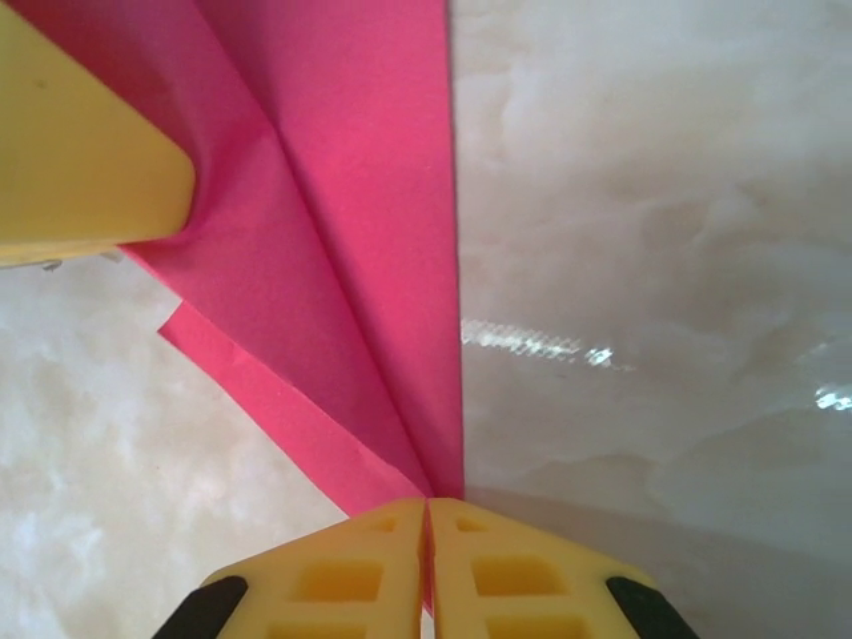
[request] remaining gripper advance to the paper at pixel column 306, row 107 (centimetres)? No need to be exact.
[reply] The approach depth from the fingertips to the paper at pixel column 306, row 107 is about 5 centimetres.
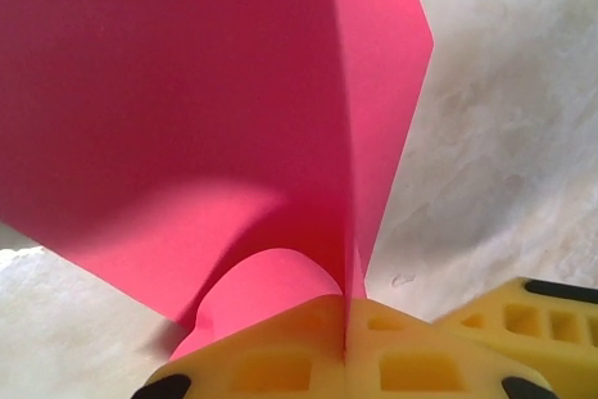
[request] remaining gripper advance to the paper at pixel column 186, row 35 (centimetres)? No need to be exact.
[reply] The approach depth from the fingertips to the paper at pixel column 186, row 35 is about 2 centimetres.
